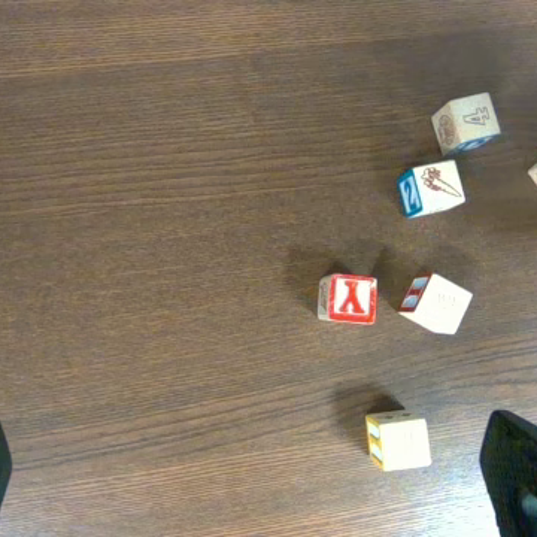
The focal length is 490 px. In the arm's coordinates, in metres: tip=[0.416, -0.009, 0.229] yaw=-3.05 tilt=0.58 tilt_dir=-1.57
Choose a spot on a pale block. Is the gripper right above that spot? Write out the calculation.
Pale block: at (399, 439)
Going straight down, the gripper lands at: (226, 360)
Offset right in the image ≈ 0.109 m
Offset up in the image ≈ -0.047 m
Image right, in the arm's axes = (cos(yaw), sin(yaw)) = (cos(-3.05), sin(-3.05)) = (-0.996, -0.091)
Image up, in the arm's axes = (-sin(yaw), cos(yaw)) = (0.091, -0.996)
Move = offset right · image right + offset up · image up = 0.109 · (-0.996, -0.091) + (-0.047) · (0.091, -0.996) = (-0.113, 0.037) m
New position = tip + move = (0.416, -0.009) + (-0.113, 0.037) = (0.303, 0.028) m
Length of the move = √((-0.113)² + 0.037²) = 0.119 m
Lined up (within 0.02 m)? 0.119 ≥ 0.02, so no
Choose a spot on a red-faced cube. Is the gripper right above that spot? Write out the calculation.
Red-faced cube: at (348, 291)
Going straight down, the gripper lands at: (226, 360)
Offset right in the image ≈ 0.078 m
Offset up in the image ≈ 0.046 m
Image right, in the arm's axes = (cos(yaw), sin(yaw)) = (cos(-3.05), sin(-3.05)) = (-0.996, -0.091)
Image up, in the arm's axes = (-sin(yaw), cos(yaw)) = (0.091, -0.996)
Move = offset right · image right + offset up · image up = 0.078 · (-0.996, -0.091) + 0.046 · (0.091, -0.996) = (-0.074, -0.053) m
New position = tip + move = (0.416, -0.009) + (-0.074, -0.053) = (0.342, -0.062) m
Length of the move = √((-0.074)² + (-0.053)²) = 0.091 m
Lined up (within 0.02 m)? 0.091 ≥ 0.02, so no
